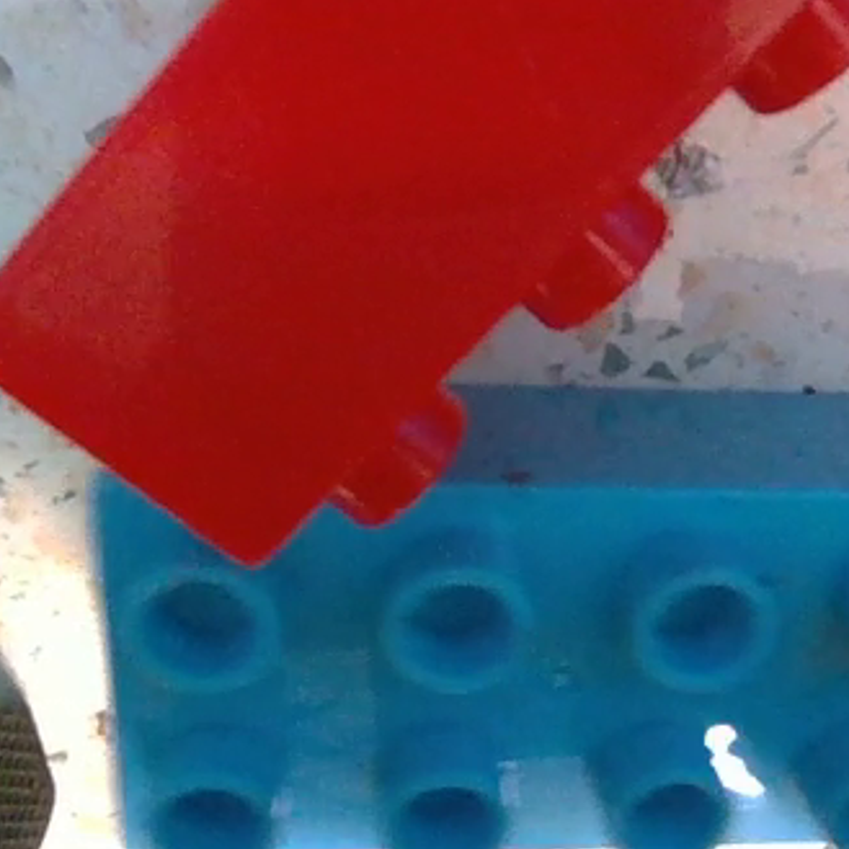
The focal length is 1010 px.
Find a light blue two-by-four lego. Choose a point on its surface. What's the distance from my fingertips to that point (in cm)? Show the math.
Where the fingertips would meet: at (490, 752), depth ≈ 9.3 cm
Light blue two-by-four lego: at (556, 620), depth ≈ 7.0 cm
Forward = object depth - fingertip depth = 7.0 - 9.3 = -2.3 cm
Right of the fingertips ≈ 0.4 cm
Down from the fingertips ≈ -1.8 cm
Distance = √(forward² + right² + down²) = √((-2.3)² + 0.4² + (-1.8)²) = 2.9 cm
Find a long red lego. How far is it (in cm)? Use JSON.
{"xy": [455, 104], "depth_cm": 4.6}
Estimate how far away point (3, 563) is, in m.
0.085
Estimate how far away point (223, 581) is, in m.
0.063
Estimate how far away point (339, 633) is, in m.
0.068
